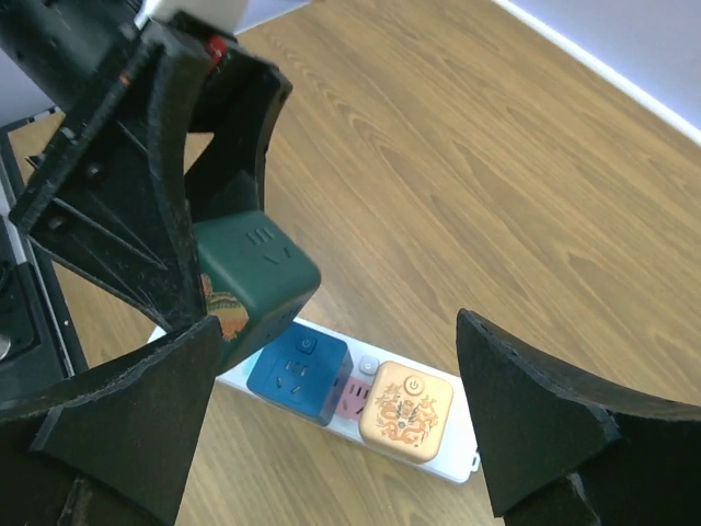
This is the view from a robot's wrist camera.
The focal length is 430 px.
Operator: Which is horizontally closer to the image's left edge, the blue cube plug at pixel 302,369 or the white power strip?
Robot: the blue cube plug
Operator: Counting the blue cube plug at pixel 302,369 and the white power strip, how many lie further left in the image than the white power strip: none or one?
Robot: one
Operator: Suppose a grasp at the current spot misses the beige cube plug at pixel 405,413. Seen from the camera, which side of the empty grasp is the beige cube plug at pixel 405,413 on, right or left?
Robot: right
